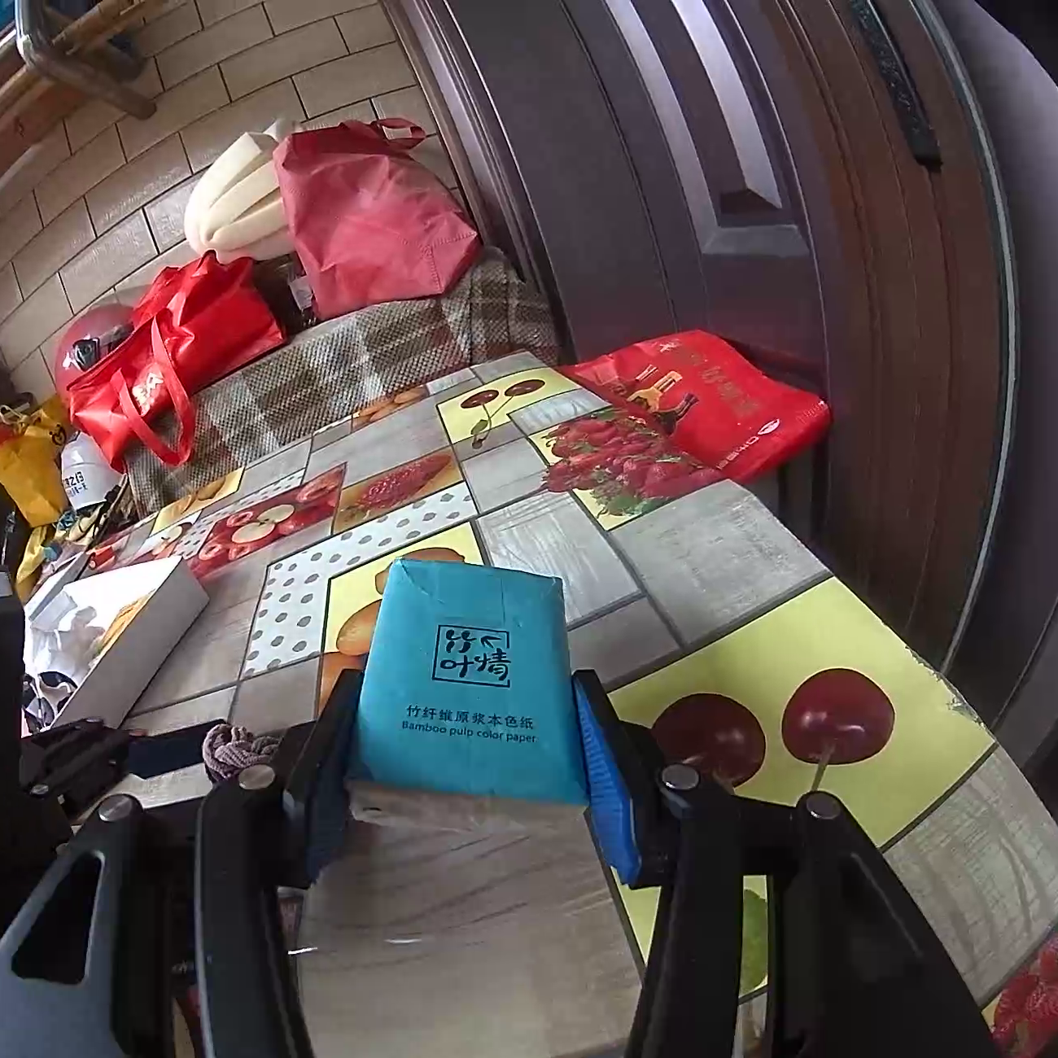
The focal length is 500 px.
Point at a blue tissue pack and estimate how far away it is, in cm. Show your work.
Pixel: (466, 696)
Endpoints: (366, 670), (571, 688)
Size in the image = √((571 − 366)² + (688 − 670)²) = 206 px
Physical size ≈ 4.6 cm
Distance = focal length × physical size ÷ size in the image = 500 × 4.6 ÷ 206 = 11.2 cm
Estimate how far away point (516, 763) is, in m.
0.093
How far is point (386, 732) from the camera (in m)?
0.097
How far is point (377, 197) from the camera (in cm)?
56.5
